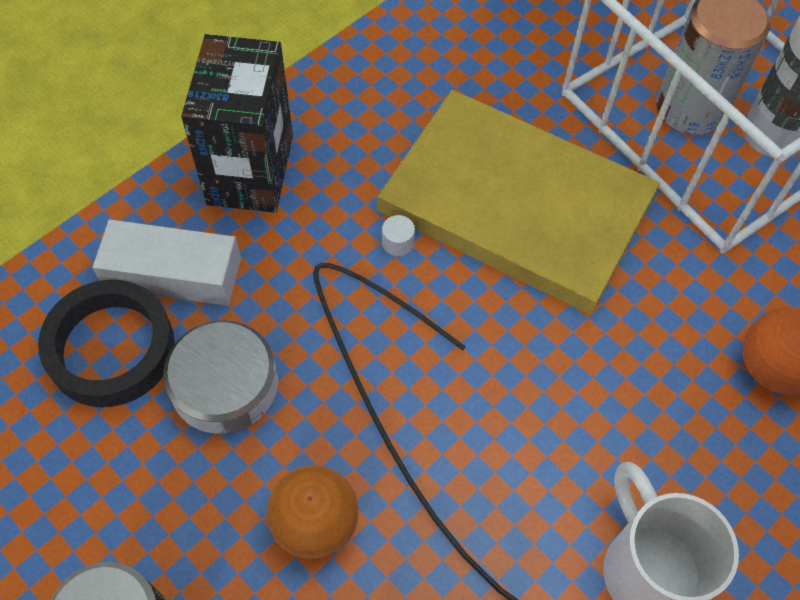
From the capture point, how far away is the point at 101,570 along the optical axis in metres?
0.57

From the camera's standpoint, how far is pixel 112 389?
73.3 centimetres

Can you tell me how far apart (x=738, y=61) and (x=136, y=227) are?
1.700 feet

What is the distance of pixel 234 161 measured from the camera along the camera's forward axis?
30.62 inches

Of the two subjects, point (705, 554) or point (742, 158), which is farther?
point (742, 158)

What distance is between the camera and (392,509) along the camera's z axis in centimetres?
71.8

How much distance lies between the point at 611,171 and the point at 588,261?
96 millimetres

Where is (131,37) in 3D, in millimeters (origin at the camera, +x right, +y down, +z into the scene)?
(-533, -521, 1898)

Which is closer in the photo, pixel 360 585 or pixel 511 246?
pixel 360 585

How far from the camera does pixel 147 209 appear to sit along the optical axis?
0.84m

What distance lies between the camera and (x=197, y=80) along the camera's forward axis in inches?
29.50

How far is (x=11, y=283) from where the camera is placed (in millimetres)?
802

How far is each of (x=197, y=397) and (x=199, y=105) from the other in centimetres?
22.4

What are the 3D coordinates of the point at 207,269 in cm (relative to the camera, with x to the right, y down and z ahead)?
(-15.5, -2.5, 77.0)

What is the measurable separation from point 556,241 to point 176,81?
1.24 metres

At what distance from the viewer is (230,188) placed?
2.669 ft
